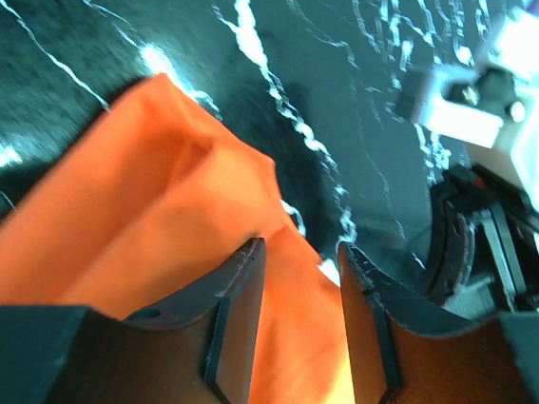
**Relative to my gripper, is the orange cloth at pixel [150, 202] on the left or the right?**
Left.

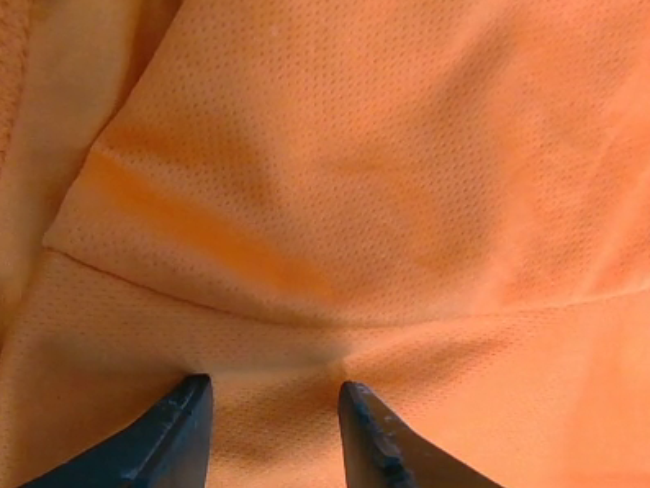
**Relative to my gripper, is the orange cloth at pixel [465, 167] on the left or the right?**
Right.

